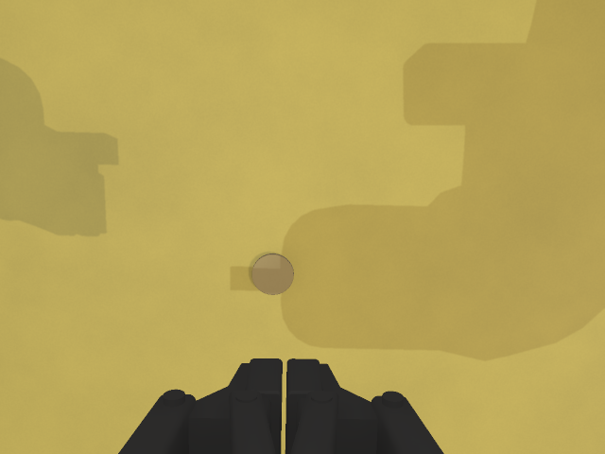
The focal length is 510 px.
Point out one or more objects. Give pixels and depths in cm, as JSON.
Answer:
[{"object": "coin", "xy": [272, 273], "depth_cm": 22.5}]

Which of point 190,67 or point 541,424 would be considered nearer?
point 190,67

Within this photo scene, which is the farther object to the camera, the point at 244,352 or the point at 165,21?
the point at 244,352

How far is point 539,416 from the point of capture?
240 millimetres

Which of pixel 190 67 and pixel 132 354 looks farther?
pixel 132 354

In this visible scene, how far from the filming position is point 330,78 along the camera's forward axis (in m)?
0.213

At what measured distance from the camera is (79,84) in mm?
213

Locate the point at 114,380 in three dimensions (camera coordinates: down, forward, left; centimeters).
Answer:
(7.0, 23.6, 8.6)

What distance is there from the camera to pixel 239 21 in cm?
20.9

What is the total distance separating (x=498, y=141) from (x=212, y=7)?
13.1 cm

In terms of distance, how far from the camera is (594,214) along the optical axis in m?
0.223

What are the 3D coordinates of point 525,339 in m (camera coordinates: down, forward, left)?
(0.051, 0.233, -0.101)

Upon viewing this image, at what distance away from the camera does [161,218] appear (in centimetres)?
22.3

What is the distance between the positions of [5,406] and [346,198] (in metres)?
0.184

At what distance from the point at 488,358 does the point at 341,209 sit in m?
0.097

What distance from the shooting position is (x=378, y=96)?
0.214 metres

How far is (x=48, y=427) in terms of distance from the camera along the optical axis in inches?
9.45

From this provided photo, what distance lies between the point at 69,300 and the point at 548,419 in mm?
226
